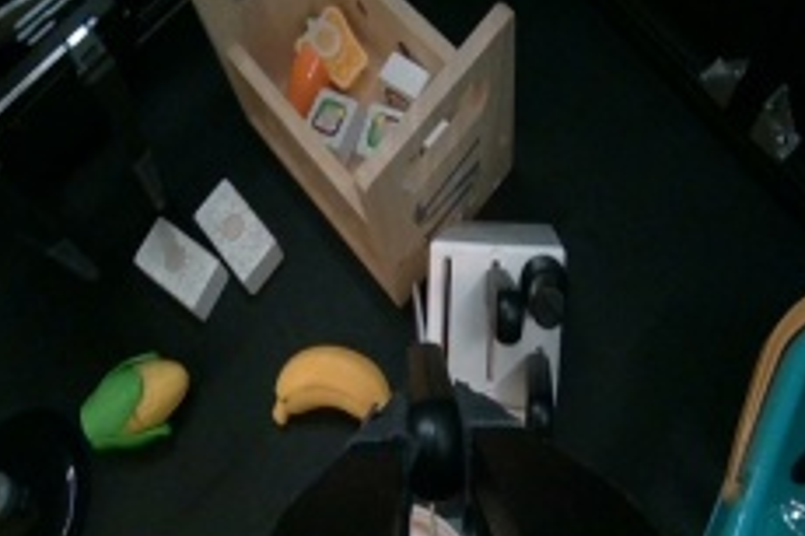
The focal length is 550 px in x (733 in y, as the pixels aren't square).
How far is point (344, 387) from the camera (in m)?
0.386
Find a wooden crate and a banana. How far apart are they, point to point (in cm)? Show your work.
Wooden crate: at (425, 173), depth: about 35.0 cm
Banana: at (320, 376), depth: about 39.0 cm
Offset in the image plane: about 12.2 cm
Depth offset = 39.0 - 35.0 = 4.0 cm
Straight-line distance = sqrt(offset in the image plane^2 + depth offset^2) = sqrt(12.2^2 + 4.0^2) = 12.8 cm
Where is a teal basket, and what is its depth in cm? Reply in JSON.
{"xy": [782, 534], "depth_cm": 32.2}
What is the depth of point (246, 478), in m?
0.406
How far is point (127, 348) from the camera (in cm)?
46.1
